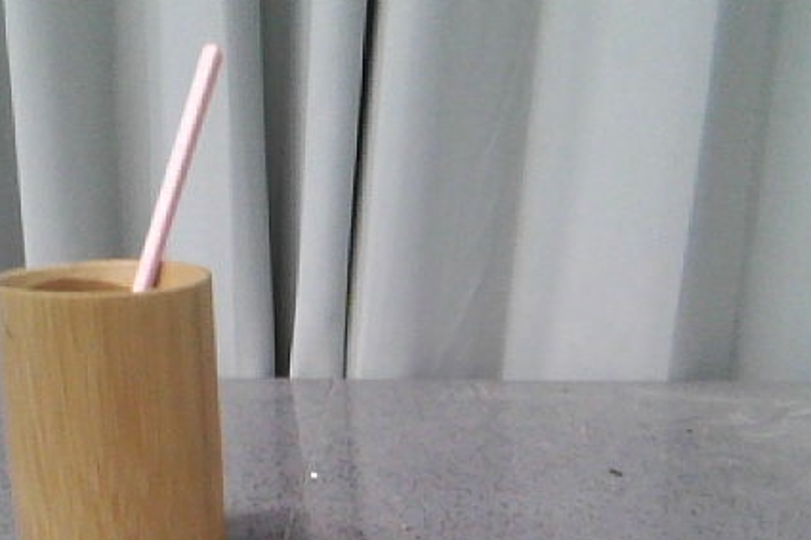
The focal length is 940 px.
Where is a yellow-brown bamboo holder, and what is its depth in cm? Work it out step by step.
Location: (111, 447)
Edges: (8, 455), (219, 443)
Size in pixels = √((219 - 8)² + (455 - 443)²) = 211 px
Actual size ≈ 7.6 cm
Depth = focal length × actual size / size in pixels = 940 × 7.6 / 211 = 33.9 cm
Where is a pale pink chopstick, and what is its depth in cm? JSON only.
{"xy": [176, 165], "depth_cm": 38.7}
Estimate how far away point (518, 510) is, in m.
0.461
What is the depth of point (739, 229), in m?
0.682
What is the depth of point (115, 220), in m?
0.719
